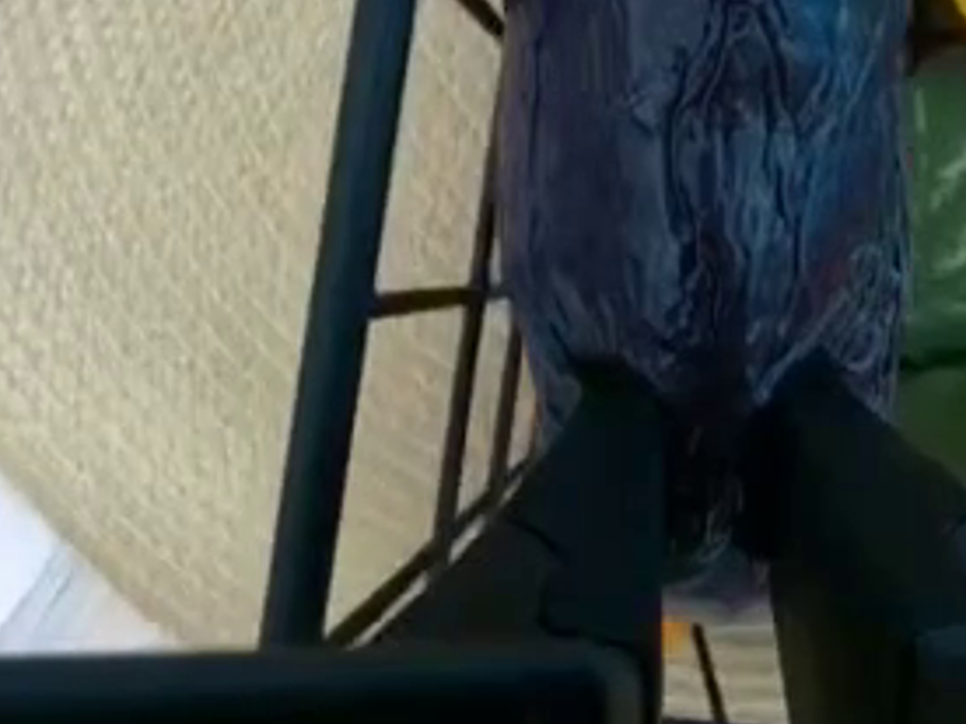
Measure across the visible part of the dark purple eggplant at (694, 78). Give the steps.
Actual size ≈ 3.7 cm
Endpoints: (502, 76), (901, 81)
Apparent size = √((901 − 502)² + (81 − 76)²) = 399 px
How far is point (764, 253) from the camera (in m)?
0.097
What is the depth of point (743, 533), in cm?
9.9
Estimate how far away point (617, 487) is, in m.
0.080
